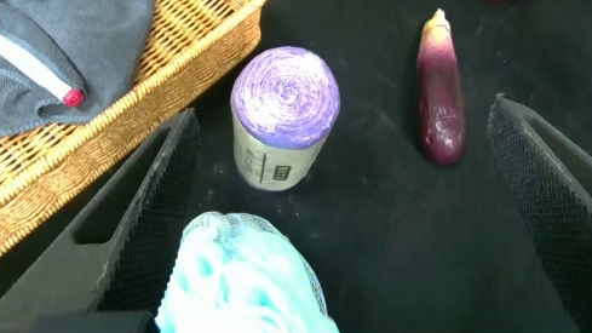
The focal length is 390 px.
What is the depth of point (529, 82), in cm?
41.2
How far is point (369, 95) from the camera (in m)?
0.36
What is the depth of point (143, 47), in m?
0.32
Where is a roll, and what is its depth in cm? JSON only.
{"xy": [286, 99], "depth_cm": 22.3}
